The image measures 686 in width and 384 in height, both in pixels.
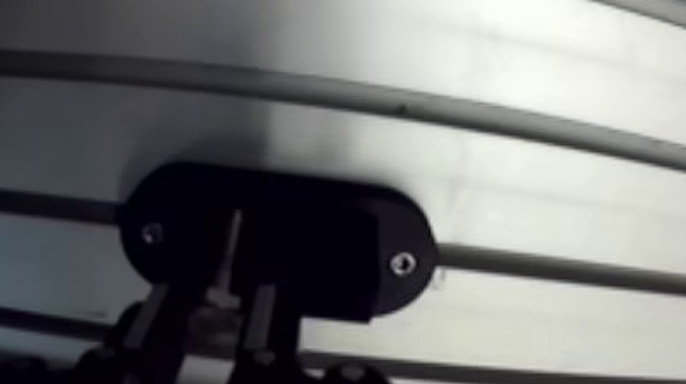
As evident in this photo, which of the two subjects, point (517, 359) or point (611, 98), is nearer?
point (611, 98)

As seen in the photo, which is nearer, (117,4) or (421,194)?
(117,4)

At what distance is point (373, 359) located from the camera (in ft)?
0.81

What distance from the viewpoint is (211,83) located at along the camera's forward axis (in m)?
0.20

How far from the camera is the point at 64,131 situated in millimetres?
202

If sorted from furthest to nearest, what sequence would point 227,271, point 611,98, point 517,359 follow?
point 517,359
point 611,98
point 227,271

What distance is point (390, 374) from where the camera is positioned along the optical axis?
0.24 metres

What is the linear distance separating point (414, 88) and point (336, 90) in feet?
0.08

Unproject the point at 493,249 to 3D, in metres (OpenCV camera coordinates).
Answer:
(0.052, 0.020, 0.225)

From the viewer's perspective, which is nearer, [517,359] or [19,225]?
[19,225]

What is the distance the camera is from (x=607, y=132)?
0.21 metres

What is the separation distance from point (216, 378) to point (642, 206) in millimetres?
170

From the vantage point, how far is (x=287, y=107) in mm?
203

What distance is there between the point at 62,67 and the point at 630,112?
18.9cm

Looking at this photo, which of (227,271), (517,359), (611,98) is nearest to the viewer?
(227,271)

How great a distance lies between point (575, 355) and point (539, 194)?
7.3 cm

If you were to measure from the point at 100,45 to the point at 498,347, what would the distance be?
6.94 inches

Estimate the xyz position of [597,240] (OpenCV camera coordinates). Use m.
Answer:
(0.091, 0.016, 0.223)

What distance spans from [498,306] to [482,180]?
0.05 metres

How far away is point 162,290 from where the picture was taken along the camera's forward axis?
0.16m

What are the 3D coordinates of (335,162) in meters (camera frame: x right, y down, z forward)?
(-0.002, -0.010, 0.210)

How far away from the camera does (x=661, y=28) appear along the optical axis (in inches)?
7.67

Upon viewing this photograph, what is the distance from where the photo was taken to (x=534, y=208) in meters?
0.22
